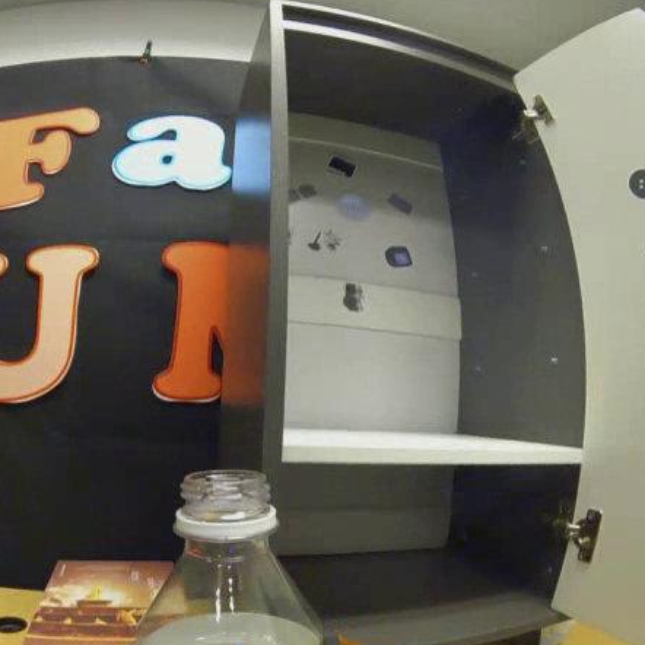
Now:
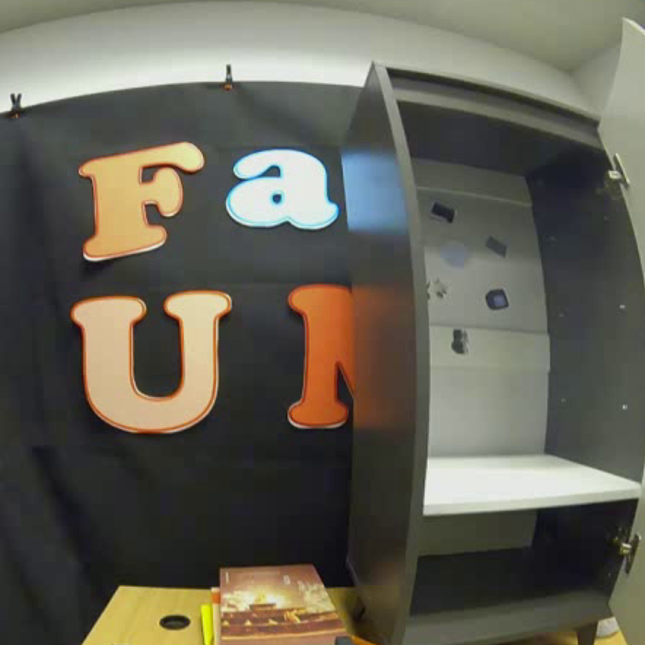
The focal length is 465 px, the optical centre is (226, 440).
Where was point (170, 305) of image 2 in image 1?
[32, 260]
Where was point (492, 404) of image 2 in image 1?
[393, 373]
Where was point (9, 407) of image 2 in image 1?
out of view
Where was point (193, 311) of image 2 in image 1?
[56, 266]
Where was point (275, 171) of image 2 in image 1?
[170, 135]
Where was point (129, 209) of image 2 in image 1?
[12, 167]
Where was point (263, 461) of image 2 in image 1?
[123, 441]
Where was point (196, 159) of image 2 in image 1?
[91, 123]
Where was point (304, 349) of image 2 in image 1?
[176, 311]
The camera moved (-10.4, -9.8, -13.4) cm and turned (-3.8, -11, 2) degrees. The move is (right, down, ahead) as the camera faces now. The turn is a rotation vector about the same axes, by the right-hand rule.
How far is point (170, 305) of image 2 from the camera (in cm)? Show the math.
In image 1: (32, 260)
Lens distortion: too large to triangulate
Depth by eye: about 90.3 cm
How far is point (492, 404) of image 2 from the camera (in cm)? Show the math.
In image 1: (393, 373)
Lens distortion: too large to triangulate
Depth by eye: about 72.1 cm
